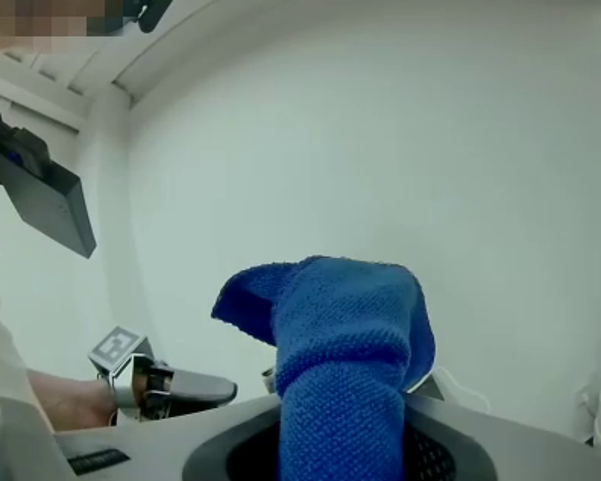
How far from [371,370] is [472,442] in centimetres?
4.0

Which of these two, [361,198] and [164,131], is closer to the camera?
[361,198]

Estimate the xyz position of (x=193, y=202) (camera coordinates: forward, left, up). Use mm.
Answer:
(1046, 490, 178)

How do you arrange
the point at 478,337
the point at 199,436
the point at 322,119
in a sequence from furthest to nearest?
the point at 322,119
the point at 478,337
the point at 199,436

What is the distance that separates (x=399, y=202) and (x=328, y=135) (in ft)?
1.270

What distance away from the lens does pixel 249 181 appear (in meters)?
0.963

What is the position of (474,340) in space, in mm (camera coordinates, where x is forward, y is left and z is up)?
(630, -624, -357)

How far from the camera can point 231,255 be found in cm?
95.3

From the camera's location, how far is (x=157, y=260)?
3.608ft

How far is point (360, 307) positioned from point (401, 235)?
2.525 ft

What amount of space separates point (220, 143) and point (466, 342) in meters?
1.319

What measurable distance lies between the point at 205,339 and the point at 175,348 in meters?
0.220

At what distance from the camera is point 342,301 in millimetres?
78

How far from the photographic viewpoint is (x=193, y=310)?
1.004 m

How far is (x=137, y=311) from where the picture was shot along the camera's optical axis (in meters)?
1.144

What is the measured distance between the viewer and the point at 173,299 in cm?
104.6

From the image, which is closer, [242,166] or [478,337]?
[478,337]

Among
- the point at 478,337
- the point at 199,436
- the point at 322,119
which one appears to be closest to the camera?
the point at 199,436

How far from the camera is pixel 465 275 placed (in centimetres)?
67.6

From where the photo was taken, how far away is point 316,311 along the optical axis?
0.255 ft

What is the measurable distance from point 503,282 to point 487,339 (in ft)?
0.726

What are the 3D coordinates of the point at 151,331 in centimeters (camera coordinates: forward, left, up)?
(109.7, 81.3, -45.2)

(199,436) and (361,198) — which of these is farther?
(361,198)
